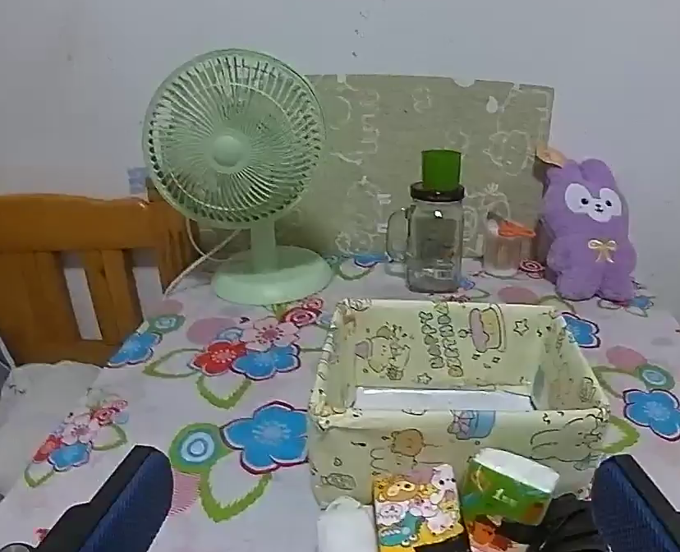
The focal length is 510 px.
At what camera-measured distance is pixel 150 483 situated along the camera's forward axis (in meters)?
0.096

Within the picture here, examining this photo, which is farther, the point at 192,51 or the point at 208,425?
the point at 192,51

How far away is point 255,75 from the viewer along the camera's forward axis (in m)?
0.517

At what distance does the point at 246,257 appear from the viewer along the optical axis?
2.483ft

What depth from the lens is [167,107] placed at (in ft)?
1.744

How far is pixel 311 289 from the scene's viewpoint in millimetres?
693

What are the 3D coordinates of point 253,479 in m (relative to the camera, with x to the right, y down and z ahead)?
(-0.071, 0.160, 0.375)

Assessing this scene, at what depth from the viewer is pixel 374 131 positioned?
74.9cm

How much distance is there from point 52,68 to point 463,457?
2.901ft

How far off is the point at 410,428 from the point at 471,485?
5.3 cm

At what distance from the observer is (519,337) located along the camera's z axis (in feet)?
1.409

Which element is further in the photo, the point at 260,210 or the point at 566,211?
the point at 566,211

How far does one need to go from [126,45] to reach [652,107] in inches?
33.75

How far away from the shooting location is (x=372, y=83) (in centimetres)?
72.0

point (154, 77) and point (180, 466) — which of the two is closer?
point (180, 466)

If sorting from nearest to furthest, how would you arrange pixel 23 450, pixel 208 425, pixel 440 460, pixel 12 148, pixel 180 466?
pixel 440 460 < pixel 180 466 < pixel 208 425 < pixel 23 450 < pixel 12 148

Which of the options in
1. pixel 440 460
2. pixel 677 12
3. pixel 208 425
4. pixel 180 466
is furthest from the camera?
pixel 677 12

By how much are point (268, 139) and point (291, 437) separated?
0.315 metres

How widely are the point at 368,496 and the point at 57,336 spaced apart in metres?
0.849

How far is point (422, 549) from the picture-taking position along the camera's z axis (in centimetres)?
24.5

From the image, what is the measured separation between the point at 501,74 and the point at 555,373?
0.495 m

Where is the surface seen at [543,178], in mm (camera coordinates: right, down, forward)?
(318, -157, 743)

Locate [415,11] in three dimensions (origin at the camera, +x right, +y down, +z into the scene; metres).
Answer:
(0.103, -0.393, 0.668)
